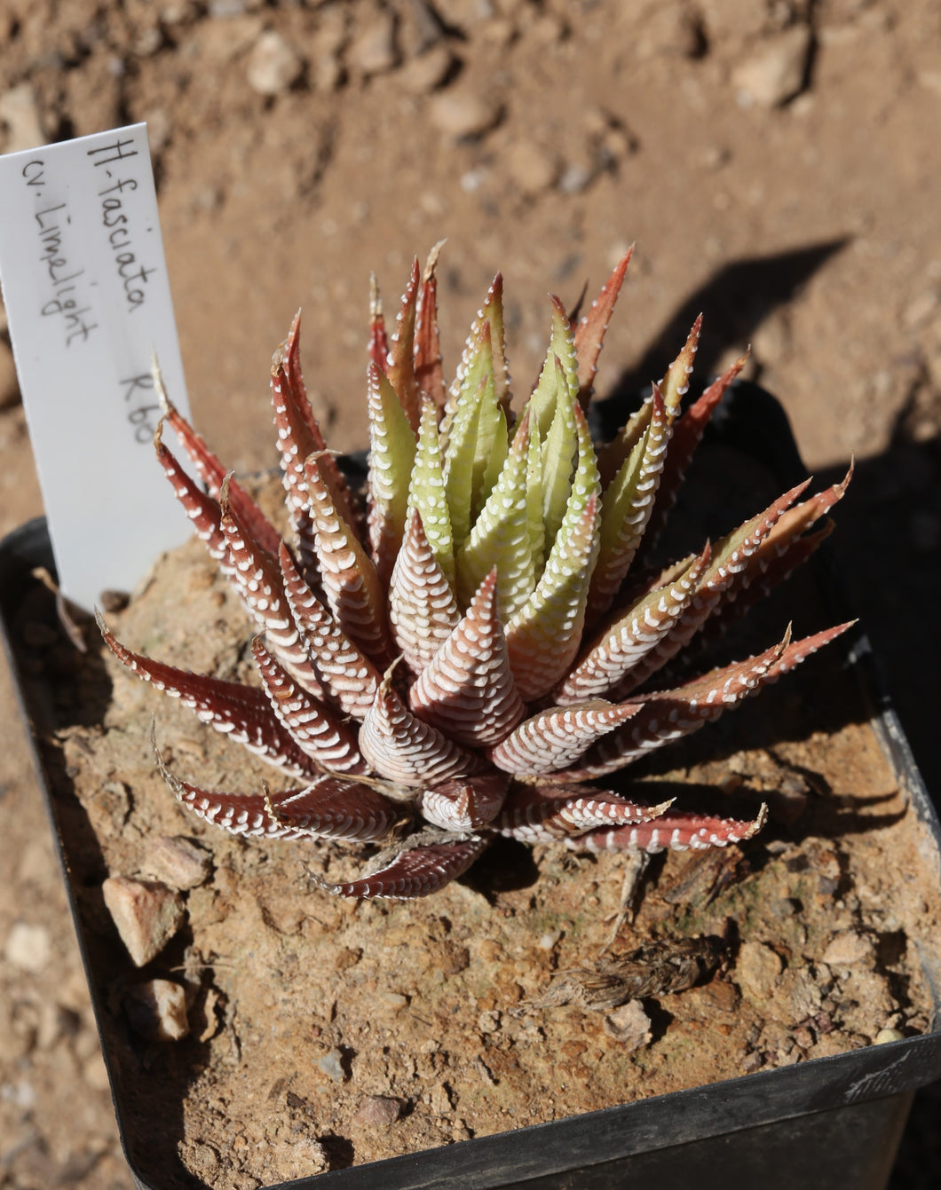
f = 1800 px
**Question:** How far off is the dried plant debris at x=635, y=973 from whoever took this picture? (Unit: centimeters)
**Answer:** It's about 22.5 cm away.

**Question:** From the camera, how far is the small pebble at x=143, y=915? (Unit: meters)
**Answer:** 0.233 m or so.

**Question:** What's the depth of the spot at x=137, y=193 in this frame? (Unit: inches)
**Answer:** Close to 9.2 in.

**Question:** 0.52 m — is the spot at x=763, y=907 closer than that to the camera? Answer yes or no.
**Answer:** Yes.

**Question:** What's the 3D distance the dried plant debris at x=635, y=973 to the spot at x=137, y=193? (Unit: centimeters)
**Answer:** ~11.9 cm

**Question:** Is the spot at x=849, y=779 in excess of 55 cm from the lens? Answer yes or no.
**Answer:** No.

